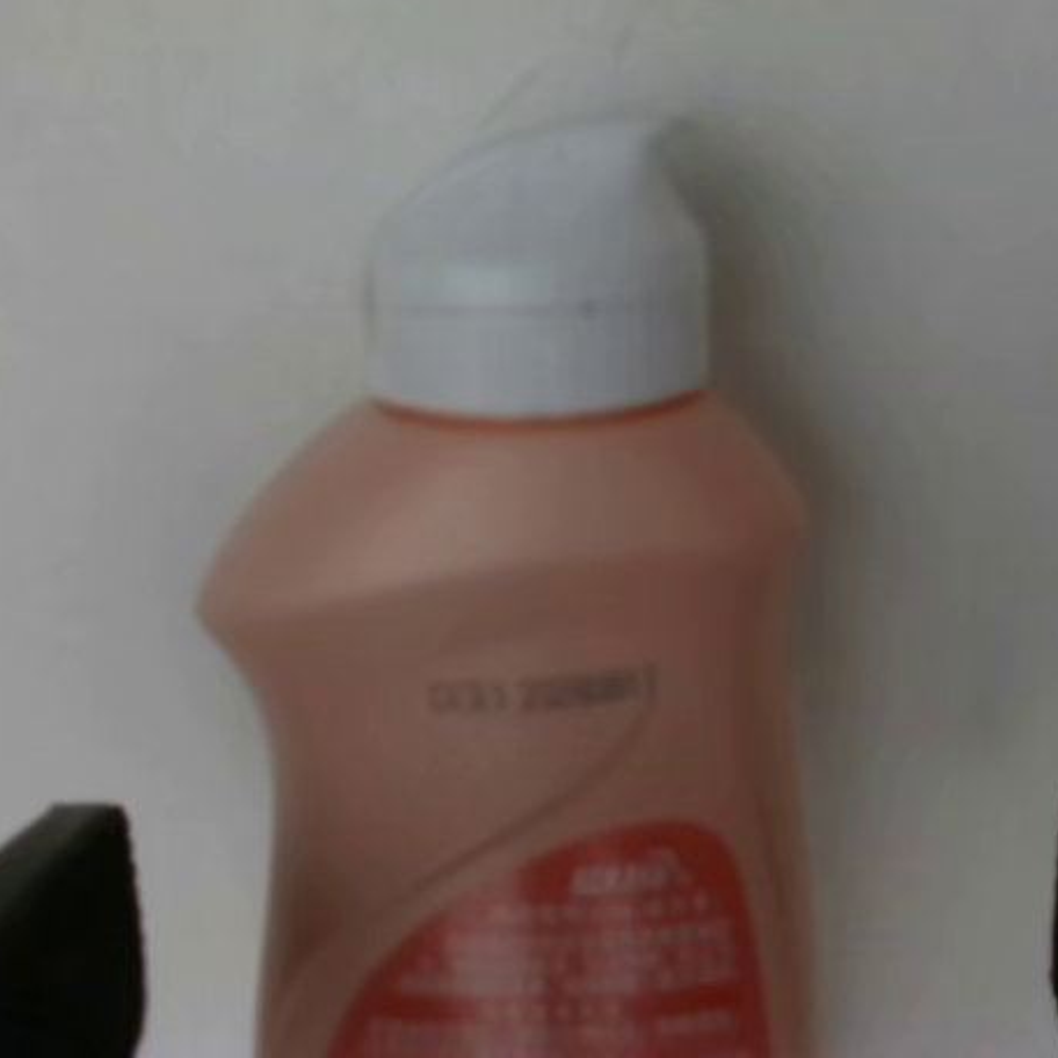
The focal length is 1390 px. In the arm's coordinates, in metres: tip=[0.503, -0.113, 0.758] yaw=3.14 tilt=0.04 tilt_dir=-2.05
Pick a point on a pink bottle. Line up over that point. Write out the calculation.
Pink bottle: pixel (530, 713)
Spot straight below the gripper: (604, 870)
Error right in the picture ~ -0.006 m
Error up in the picture ~ 0.015 m
Picture right, in the arm's axes = (cos(yaw), sin(yaw)) = (cos(3.14), sin(3.14)) = (-1.000, 0.002)
Picture up, in the arm's axes = (-sin(yaw), cos(yaw)) = (-0.002, -1.000)
Move = error right * picture right + error up * picture up = -0.006 * (-1.000, 0.002) + 0.015 * (-0.002, -1.000) = (0.006, -0.015) m
Goal = tip + move = (0.503, -0.113) + (0.006, -0.015) = (0.509, -0.128) m
Length of the move = sqrt(0.006**2 + (-0.015)**2) = 0.016 m
Lined up before moving (within 0.02 m)? 0.016 < 0.02, so yes
